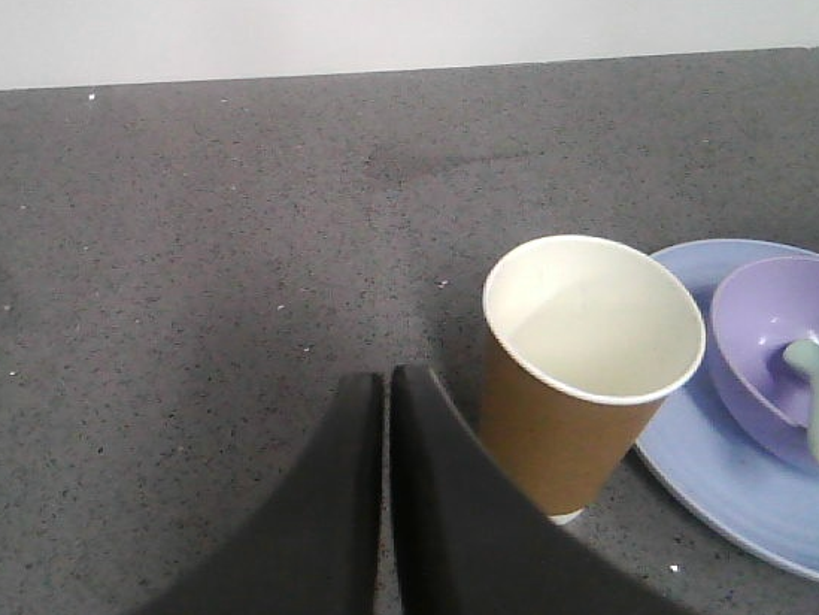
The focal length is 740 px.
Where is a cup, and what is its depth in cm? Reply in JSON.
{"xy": [598, 332], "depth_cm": 35.2}
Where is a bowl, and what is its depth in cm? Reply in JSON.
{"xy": [774, 302], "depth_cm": 43.0}
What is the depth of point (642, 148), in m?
0.597
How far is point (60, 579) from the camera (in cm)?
33.6
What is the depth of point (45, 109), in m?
0.604
